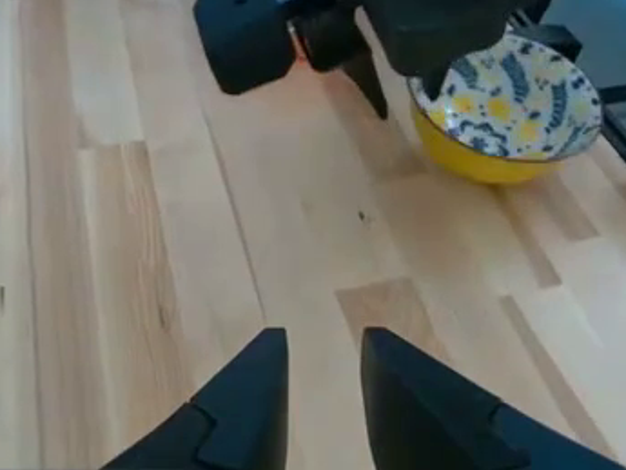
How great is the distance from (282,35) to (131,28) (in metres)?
0.252

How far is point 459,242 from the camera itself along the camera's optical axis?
36.4cm

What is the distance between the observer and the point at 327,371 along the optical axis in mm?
303

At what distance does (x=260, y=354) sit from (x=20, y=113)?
0.378 m

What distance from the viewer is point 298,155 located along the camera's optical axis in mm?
397

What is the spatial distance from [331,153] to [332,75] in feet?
0.274

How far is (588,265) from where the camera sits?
14.24 inches

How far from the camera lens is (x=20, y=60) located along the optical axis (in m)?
0.433

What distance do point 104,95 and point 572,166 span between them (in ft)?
1.086

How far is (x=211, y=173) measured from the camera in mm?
380

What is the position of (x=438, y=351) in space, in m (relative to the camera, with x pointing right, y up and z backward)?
(0.066, -0.062, -0.316)

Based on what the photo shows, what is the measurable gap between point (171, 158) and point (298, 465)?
0.213 meters

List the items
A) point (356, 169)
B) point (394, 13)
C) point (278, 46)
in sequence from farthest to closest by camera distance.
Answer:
point (356, 169), point (278, 46), point (394, 13)

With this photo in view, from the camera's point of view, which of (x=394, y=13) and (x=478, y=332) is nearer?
(x=394, y=13)

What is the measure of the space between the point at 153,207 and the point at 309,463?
0.179 meters

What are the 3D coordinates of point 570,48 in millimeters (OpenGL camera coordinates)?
(206, 150, -490)

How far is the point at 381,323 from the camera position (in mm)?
324

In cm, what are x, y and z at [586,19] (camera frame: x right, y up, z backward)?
(96.3, 76.0, -215.2)

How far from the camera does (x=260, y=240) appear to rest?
35.1 centimetres

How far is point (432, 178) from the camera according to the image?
15.52 inches

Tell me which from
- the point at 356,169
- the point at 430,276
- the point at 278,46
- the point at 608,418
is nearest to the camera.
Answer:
the point at 278,46

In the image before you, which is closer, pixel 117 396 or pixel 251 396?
pixel 251 396
